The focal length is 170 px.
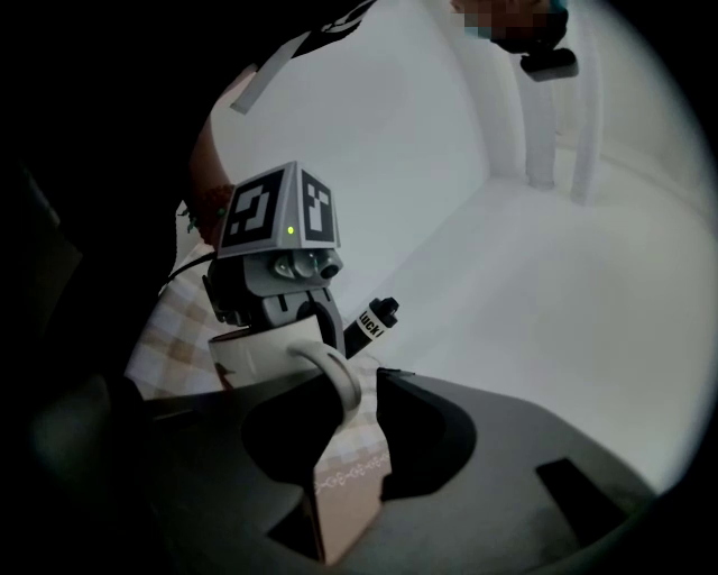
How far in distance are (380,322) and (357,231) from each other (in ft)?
1.180

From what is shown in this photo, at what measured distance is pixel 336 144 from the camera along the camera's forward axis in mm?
423

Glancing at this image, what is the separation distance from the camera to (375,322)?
1.362 ft

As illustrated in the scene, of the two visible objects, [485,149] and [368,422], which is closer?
[368,422]

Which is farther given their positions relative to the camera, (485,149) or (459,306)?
(485,149)

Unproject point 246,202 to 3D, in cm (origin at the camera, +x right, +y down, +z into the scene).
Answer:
(-7.8, -5.6, 9.7)

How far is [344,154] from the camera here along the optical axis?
451mm

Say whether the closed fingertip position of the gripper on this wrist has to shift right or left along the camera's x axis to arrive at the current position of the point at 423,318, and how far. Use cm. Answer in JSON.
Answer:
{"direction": "right", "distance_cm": 24.6}

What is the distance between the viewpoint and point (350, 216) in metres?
0.572

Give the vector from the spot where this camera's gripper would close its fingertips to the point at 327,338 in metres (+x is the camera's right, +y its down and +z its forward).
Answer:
(-0.026, 0.002, 0.060)

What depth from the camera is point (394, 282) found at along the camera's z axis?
765 mm

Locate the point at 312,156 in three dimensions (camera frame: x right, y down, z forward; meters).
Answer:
(-0.139, -0.376, 0.420)

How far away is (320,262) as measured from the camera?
0.468 feet

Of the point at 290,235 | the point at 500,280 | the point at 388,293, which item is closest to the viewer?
the point at 290,235

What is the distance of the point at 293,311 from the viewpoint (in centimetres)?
12.6

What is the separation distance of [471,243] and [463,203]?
27.9 cm

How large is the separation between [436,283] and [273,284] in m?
0.646

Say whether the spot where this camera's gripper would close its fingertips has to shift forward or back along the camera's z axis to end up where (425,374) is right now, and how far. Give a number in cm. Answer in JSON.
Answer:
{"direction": "forward", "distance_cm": 39.1}

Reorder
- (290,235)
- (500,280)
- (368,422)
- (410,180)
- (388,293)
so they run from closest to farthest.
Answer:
(290,235)
(368,422)
(500,280)
(410,180)
(388,293)

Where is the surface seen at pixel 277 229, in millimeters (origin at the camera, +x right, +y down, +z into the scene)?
(-45, -30, 86)

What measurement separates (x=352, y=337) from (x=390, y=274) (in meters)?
0.439

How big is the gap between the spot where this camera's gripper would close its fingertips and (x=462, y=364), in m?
0.514

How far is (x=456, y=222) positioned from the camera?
2.370 ft

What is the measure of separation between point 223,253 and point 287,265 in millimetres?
45

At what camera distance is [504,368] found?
373mm

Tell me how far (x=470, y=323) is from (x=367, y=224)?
20.00 inches

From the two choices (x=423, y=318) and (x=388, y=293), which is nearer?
(x=423, y=318)
